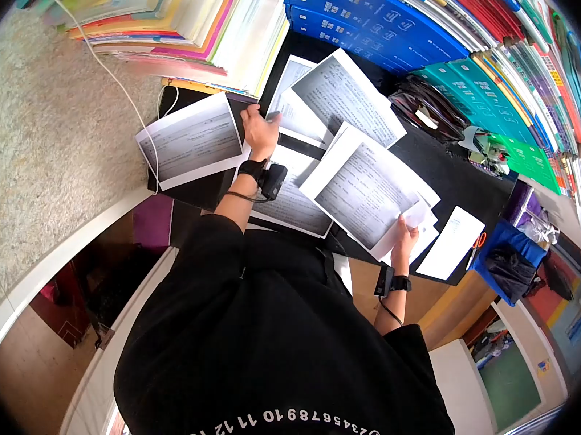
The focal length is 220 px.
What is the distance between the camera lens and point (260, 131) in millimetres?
466

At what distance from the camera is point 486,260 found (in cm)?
101.5

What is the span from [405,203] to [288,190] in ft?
1.028

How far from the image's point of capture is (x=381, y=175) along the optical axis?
1.674 ft

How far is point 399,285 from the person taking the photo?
44.6cm

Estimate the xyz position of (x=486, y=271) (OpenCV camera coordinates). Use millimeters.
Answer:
(1364, 385, 1062)

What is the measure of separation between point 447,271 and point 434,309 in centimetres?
140.8

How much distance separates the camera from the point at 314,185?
1.860ft

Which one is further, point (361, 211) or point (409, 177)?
point (361, 211)

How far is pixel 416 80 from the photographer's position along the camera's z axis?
0.375 metres

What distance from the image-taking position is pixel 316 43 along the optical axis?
430mm

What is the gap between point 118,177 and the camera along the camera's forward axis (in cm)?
45.6

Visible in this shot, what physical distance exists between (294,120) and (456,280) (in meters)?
0.932

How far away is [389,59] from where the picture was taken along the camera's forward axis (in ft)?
1.277

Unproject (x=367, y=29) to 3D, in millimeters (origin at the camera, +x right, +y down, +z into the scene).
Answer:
(149, -351, 286)

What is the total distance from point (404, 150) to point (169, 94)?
2.296 ft

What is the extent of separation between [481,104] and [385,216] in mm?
381

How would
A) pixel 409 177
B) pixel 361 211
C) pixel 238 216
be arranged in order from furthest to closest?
pixel 361 211 → pixel 409 177 → pixel 238 216

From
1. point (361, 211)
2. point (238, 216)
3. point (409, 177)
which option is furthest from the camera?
point (361, 211)

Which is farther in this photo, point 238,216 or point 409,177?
point 409,177

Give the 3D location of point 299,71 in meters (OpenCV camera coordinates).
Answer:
(0.026, -0.365, 0.473)

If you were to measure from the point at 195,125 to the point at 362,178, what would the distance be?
469 millimetres
